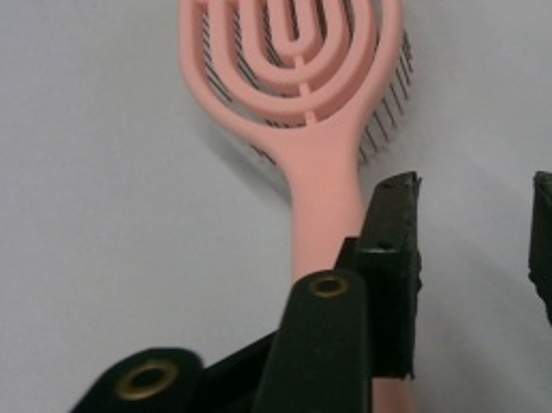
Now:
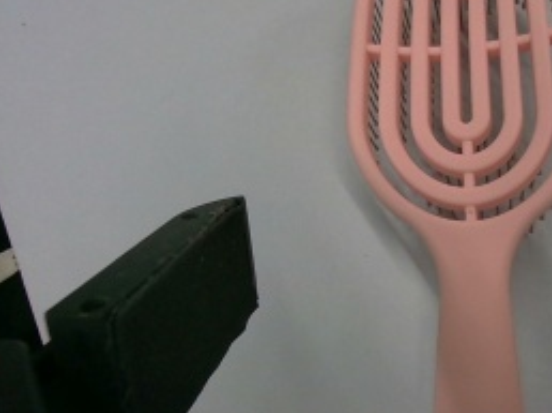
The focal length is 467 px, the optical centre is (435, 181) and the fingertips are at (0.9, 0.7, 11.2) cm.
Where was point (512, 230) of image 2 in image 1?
[350, 122]
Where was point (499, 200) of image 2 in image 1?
[334, 100]
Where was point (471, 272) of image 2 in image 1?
[316, 168]
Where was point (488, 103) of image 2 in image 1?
[312, 22]
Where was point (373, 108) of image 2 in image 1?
[208, 49]
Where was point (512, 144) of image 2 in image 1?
[337, 48]
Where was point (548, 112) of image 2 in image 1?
[363, 13]
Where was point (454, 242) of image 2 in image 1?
[297, 147]
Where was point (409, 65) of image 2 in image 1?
[238, 9]
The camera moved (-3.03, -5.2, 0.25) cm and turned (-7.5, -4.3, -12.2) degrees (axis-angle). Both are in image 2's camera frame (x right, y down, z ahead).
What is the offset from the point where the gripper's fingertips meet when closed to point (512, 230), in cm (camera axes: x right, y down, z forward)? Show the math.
Same point in image 1: (350, 122)
Lens distortion: small
Without the rotation = (350, 122) rotated by (7.5, 4.3, 12.2) degrees = (405, 46)
Shift in y = 46 - 230 = -184 px
Pixels from centre = 46 - 181 = -135 px
Depth = (focal length * move down - pixels from centre * move ahead) / shift = (467 * (-5.2) - (-135) * 0.25) / (-184) = (-2428.4 - (-33.75)) / (-184) = -2394.65 / (-184) = 13.0 cm
Right of the camera = (x - centre x) * depth / focal length = (512 - 435) * 13.0 / 467 = 2.1 cm
Down from the camera = (y - centre y) * depth / focal length = (230 - 181) * 13.0 / 467 = 1.4 cm
Offset = (right, down, depth) - fingertips = (2.1, 1.4, 13.0) - (0.9, 0.7, 11.2) = (1.2, 0.7, 1.8) cm
Between the fingers? maybe
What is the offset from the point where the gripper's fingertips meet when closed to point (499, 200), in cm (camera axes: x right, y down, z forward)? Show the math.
Same point in image 1: (334, 100)
Lens distortion: small
Without the rotation = (334, 100) rotated by (7.5, 4.3, 12.2) degrees = (393, 20)
Shift in y = 20 - 200 = -180 px
Pixels from centre = 20 - 181 = -161 px
Depth = (focal length * move down - pixels from centre * move ahead) / shift = (467 * (-5.2) - (-161) * 0.25) / (-180) = (-2428.4 - (-40.25)) / (-180) = -2388.15 / (-180) = 13.3 cm
Right of the camera = (x - centre x) * depth / focal length = (499 - 435) * 13.3 / 467 = 1.8 cm
Down from the camera = (y - centre y) * depth / focal length = (200 - 181) * 13.3 / 467 = 0.5 cm
Offset = (right, down, depth) - fingertips = (1.8, 0.5, 13.3) - (0.9, 0.7, 11.2) = (0.9, -0.2, 2.1) cm
Between the fingers? no
